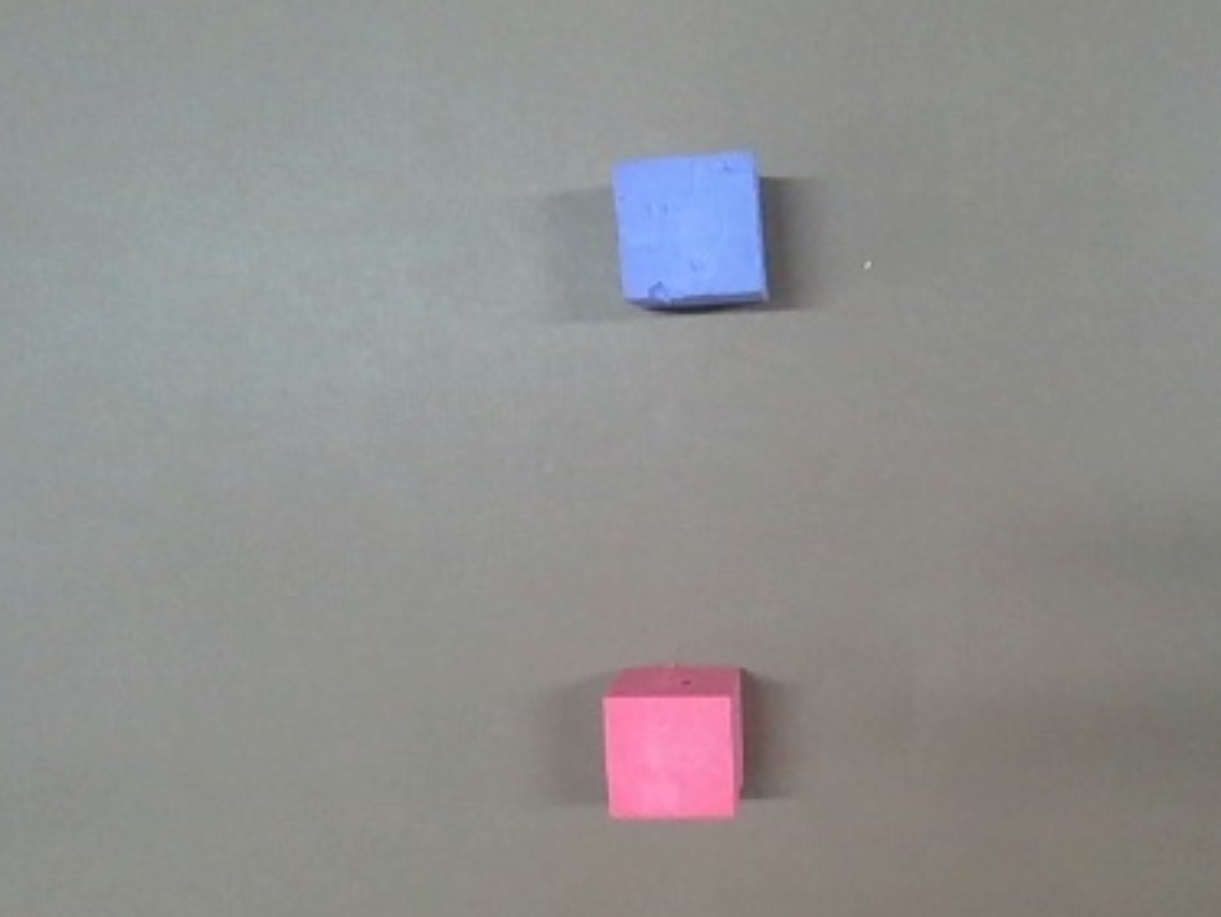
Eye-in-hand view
**Question:** What distance separates the purple-blue cube at <689, 221> from the camera?
**Answer:** 21.4 inches

**Question:** What distance separates the pinkish-red cube at <675, 715> from the camera?
**Answer:** 23.1 inches

**Question:** Does the pinkish-red cube at <675, 715> have a width larger than 4 inches? Answer yes or no.
**Answer:** No

**Question:** Planning a pinch grasp on the purple-blue cube at <689, 221>: how wide is it?
**Answer:** 2.4 inches

**Question:** What is the direct line distance between the pinkish-red cube at <675, 715> and the purple-blue cube at <689, 221>?
**Answer:** 8.6 inches

